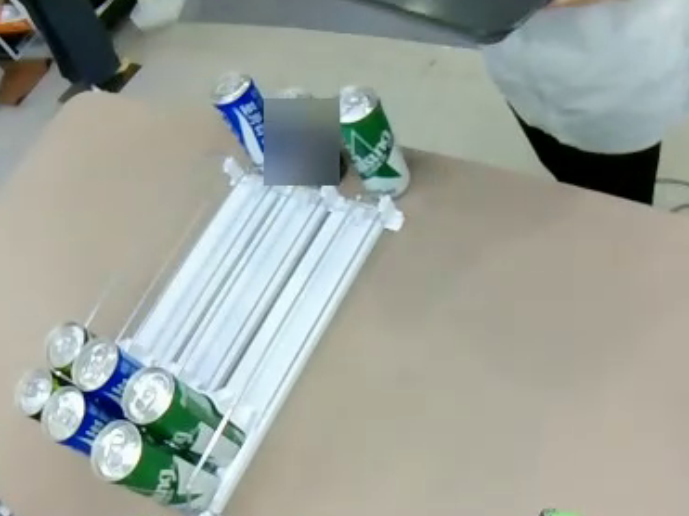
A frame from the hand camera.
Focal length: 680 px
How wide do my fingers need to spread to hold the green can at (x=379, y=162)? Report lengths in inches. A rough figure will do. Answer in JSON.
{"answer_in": 2}

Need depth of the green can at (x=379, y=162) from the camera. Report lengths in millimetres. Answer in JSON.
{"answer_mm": 681}

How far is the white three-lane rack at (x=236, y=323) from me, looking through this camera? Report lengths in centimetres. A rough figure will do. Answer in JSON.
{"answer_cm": 71}

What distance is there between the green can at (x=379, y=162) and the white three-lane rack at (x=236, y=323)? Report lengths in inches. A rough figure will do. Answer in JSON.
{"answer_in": 9}

